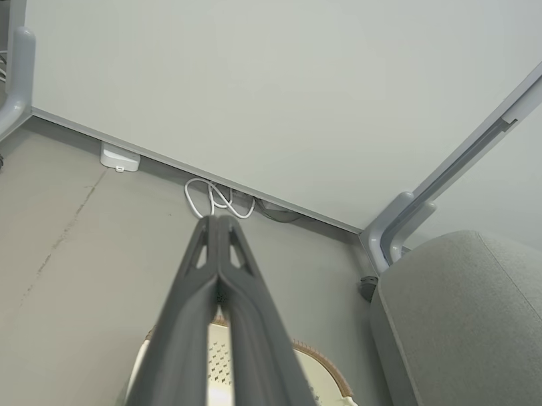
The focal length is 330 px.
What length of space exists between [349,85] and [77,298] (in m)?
0.654

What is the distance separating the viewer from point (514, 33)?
0.659 m

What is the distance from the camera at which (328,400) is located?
456 millimetres

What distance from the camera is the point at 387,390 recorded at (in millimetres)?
690

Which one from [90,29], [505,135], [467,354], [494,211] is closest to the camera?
[467,354]

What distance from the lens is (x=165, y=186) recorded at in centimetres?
80.2

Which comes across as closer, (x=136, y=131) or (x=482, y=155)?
(x=136, y=131)

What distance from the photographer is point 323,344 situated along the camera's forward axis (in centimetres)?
69.3

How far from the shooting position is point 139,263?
0.607 m

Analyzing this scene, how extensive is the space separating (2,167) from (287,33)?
0.631 m

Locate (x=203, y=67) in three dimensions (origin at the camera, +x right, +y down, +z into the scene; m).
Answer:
(-0.134, -0.274, 0.643)

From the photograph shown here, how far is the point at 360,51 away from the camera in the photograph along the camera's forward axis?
0.655 meters

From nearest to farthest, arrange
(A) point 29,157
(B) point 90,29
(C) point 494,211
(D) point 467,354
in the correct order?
1. (D) point 467,354
2. (B) point 90,29
3. (A) point 29,157
4. (C) point 494,211

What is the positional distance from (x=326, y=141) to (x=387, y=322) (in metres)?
0.404

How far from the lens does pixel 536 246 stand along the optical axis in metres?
1.042

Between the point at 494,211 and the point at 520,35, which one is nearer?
the point at 520,35

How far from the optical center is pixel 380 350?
2.241 feet

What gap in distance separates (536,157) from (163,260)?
0.898 meters

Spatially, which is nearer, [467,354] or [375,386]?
[467,354]

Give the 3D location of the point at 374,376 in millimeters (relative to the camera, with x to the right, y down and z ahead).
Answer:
(212, 359, 699)

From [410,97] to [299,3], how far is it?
30.6 centimetres

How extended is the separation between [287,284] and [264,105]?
0.409 m

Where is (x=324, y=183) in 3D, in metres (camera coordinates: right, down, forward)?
(0.134, -0.048, 0.856)
